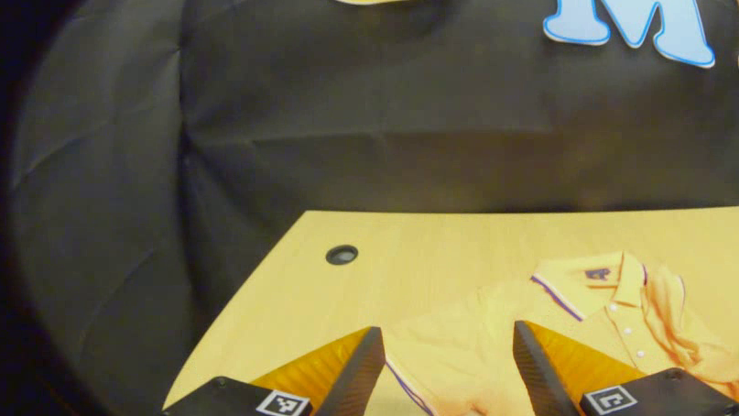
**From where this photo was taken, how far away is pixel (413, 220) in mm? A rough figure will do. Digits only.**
564

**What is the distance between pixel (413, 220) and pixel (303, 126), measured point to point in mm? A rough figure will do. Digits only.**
313

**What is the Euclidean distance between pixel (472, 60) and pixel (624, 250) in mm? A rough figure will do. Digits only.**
471

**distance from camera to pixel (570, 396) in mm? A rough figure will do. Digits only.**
58

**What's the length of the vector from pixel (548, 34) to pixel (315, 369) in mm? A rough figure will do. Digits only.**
570

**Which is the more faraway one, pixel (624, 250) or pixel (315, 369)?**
pixel (624, 250)

